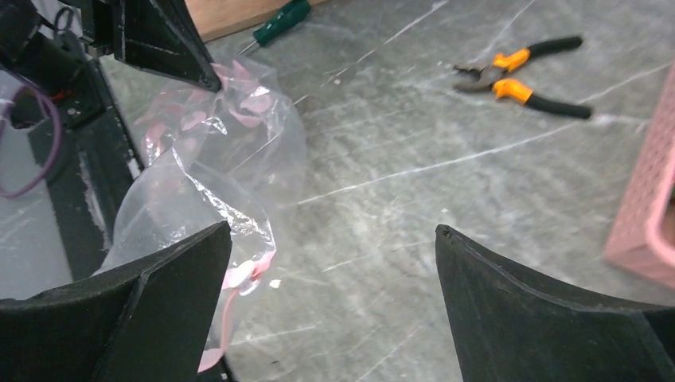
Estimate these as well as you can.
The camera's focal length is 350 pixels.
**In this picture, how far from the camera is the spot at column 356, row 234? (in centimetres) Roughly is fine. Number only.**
35

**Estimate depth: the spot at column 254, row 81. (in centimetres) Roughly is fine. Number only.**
32

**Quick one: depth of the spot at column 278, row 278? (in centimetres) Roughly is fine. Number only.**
35

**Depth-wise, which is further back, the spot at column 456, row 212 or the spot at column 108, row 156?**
spot at column 108, row 156

